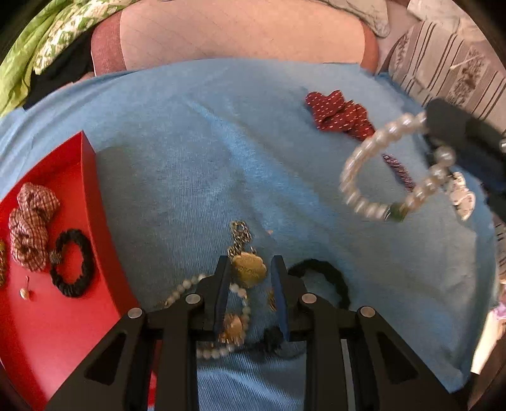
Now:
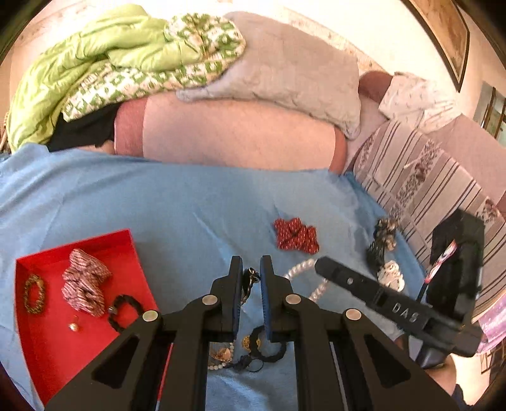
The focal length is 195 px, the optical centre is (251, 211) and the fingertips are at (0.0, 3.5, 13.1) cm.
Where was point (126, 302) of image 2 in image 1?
[71, 240]
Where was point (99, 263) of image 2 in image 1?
[45, 192]
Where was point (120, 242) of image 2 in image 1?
[75, 156]
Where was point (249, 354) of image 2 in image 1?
[279, 326]
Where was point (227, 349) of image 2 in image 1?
[236, 317]
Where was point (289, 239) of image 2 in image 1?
[332, 115]
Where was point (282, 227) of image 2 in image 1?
[320, 102]
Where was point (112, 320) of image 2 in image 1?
[54, 273]
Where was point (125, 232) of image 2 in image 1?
[76, 137]
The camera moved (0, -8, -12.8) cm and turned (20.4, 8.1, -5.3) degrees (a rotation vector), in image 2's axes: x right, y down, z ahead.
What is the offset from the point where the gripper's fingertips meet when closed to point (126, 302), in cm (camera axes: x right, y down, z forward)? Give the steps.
Match in image 1: (71, 240)
Lens distortion: too large to triangulate
Depth ≈ 20.6 cm
Right of the camera ≈ -17.1 cm
Down from the camera ≈ 12.4 cm
Offset = (right, down, depth) - fingertips = (-17.1, 12.4, 20.6) - (0.0, 3.5, 13.1) = (-17.1, 8.9, 7.5) cm
Is that point where the fingertips would close? no
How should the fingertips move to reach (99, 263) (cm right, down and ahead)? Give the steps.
Match in image 1: (45, 192)
Lens distortion: too large to triangulate
Depth ≈ 20.6 cm
Right of the camera ≈ -21.6 cm
Down from the camera ≈ 7.4 cm
Offset = (right, down, depth) - fingertips = (-21.6, 7.4, 20.6) - (0.0, 3.5, 13.1) = (-21.6, 3.9, 7.5) cm
Is that point where the fingertips would close? no
